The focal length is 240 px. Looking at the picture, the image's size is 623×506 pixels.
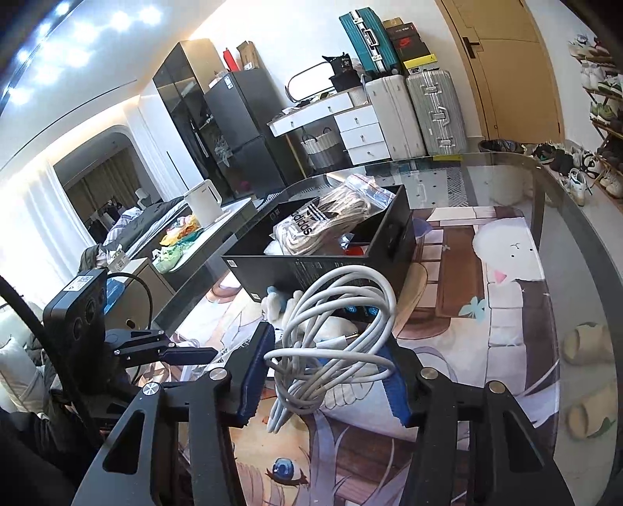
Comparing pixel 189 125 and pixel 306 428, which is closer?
pixel 306 428

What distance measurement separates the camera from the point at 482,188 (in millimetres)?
316

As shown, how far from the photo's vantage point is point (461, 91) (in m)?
1.383

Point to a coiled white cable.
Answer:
(334, 327)

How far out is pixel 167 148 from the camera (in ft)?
8.356

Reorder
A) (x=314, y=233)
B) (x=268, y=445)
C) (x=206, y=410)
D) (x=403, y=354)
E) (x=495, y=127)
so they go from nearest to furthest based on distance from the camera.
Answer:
(x=206, y=410), (x=403, y=354), (x=268, y=445), (x=314, y=233), (x=495, y=127)

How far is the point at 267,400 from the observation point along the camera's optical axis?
0.575 feet

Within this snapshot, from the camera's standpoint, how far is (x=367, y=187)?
0.230 metres

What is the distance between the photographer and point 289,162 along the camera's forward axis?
2272mm

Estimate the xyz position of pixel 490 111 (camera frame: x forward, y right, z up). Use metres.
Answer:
(1.376, 1.485, 1.403)

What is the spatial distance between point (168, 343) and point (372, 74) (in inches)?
78.31

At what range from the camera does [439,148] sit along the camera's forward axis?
1486mm

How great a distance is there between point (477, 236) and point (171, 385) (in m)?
0.293

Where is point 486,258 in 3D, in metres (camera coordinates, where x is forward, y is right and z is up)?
(0.201, 0.165, 0.011)

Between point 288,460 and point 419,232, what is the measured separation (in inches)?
10.80

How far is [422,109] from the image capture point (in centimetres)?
133.4

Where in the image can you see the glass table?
[506,171]

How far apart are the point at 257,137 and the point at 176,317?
7.148 feet

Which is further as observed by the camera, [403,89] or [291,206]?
[403,89]
